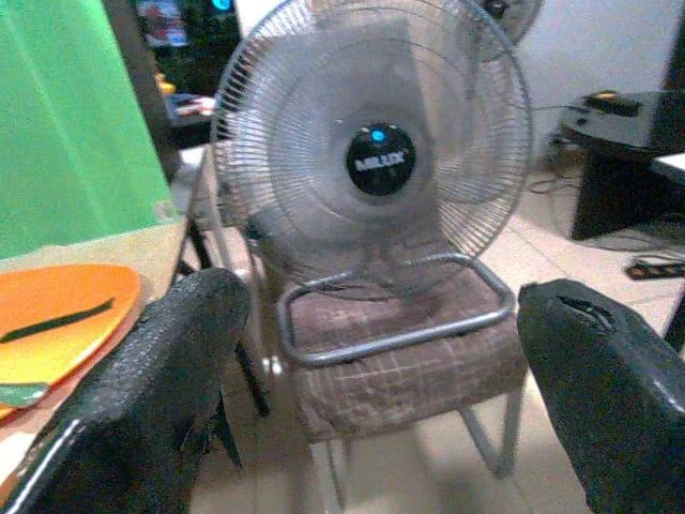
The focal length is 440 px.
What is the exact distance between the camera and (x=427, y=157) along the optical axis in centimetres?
53.5

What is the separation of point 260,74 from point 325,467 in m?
0.619

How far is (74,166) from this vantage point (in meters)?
0.442

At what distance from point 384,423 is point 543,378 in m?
0.630

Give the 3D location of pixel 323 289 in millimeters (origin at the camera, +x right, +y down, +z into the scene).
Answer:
(-38, 56, 739)

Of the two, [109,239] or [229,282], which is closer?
[229,282]

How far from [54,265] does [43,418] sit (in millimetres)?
240

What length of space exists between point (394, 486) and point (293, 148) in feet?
2.258

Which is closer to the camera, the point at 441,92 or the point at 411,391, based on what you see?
the point at 441,92

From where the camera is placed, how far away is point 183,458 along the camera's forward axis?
6.9cm

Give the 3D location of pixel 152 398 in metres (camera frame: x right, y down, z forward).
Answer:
(-0.027, 0.020, 0.060)

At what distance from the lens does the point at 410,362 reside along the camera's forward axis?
64.5cm

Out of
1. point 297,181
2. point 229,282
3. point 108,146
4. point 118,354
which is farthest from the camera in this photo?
point 297,181

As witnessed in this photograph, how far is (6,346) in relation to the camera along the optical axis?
12.85 inches

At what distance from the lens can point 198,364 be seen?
7.4 centimetres

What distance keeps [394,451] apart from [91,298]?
0.741 metres

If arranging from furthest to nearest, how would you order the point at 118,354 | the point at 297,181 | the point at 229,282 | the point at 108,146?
the point at 297,181 → the point at 108,146 → the point at 229,282 → the point at 118,354

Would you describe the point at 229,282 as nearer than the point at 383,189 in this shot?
Yes

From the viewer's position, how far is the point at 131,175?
457mm

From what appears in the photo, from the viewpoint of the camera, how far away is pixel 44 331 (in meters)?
0.334

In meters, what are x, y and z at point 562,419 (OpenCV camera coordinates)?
(0.041, 0.031, 0.082)

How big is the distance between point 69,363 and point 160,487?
0.280 m

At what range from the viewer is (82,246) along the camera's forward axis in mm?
475
